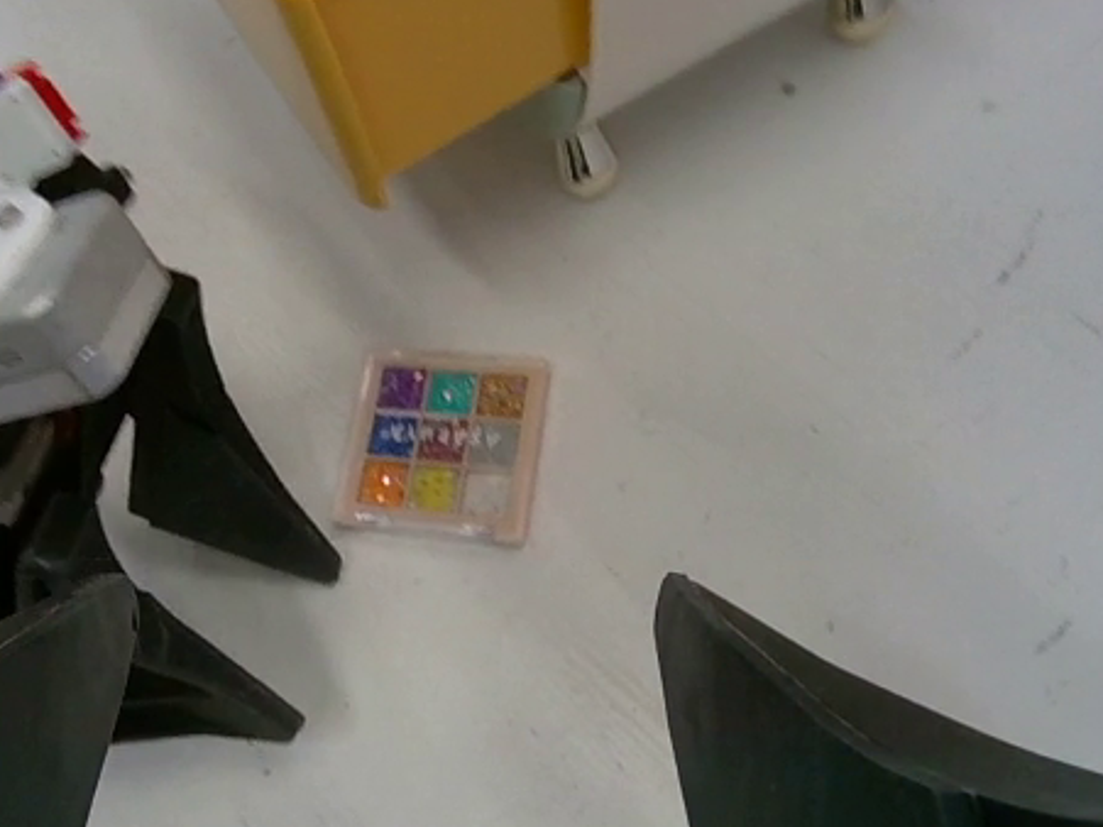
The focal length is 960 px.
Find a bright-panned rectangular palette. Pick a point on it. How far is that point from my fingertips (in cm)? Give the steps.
Where the fingertips would meet: at (392, 603), depth: about 14.9 cm
Bright-panned rectangular palette: at (446, 431), depth: about 35.7 cm
Forward = object depth - fingertip depth = 35.7 - 14.9 = 20.8 cm
Right of the fingertips: about 1.1 cm
Down from the fingertips: about -4.1 cm
Distance = sqrt(forward^2 + right^2 + down^2) = sqrt(20.8^2 + 1.1^2 + (-4.1)^2) = 21.2 cm
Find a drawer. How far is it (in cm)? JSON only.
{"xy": [458, 15], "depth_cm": 24.3}
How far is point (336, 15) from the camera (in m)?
0.224
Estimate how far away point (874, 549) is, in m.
0.313
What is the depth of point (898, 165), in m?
0.358
